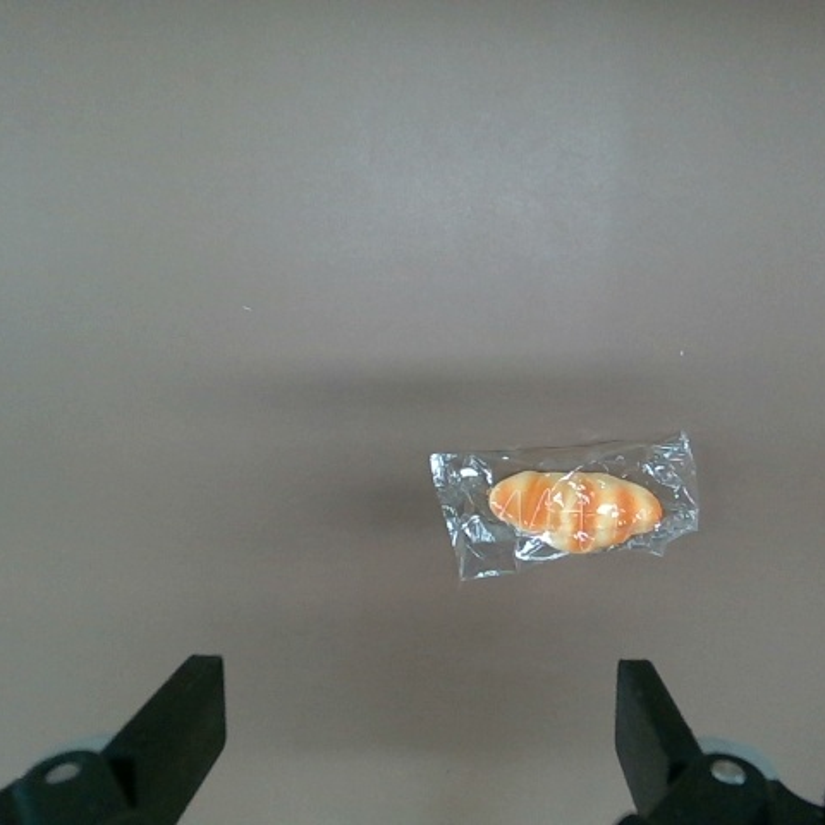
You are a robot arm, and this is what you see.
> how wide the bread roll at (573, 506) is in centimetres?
about 6.2cm
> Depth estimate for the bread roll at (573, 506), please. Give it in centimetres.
about 50.0cm
